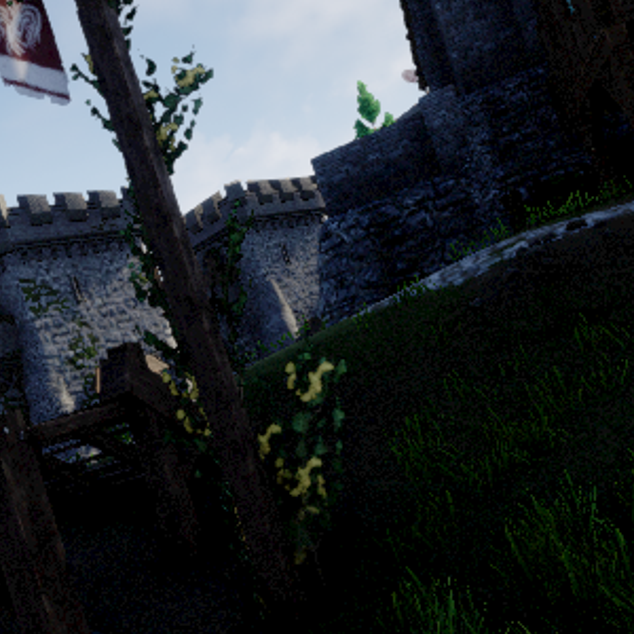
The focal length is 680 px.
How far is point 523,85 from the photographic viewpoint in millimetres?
19613

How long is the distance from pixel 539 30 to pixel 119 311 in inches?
1260

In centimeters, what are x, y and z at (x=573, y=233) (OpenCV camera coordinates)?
(384, -124, 1108)

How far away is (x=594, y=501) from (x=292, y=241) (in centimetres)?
5162

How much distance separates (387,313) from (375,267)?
24.5 feet

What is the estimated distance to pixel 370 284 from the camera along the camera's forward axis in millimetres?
18810

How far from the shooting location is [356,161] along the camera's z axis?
801 inches

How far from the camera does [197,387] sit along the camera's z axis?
594cm

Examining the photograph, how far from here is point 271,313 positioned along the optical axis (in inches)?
2102

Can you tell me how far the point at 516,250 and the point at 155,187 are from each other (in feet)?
23.0

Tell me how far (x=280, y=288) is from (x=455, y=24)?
3527 centimetres

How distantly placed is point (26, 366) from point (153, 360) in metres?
8.27

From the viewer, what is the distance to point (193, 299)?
19.5 ft

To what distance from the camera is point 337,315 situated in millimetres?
18953

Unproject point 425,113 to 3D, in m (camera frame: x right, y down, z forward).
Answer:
(2.88, -5.59, 19.67)

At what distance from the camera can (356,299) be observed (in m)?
18.7

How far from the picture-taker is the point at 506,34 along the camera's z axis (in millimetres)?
20300

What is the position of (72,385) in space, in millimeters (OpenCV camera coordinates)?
(-14985, 4229, 39538)
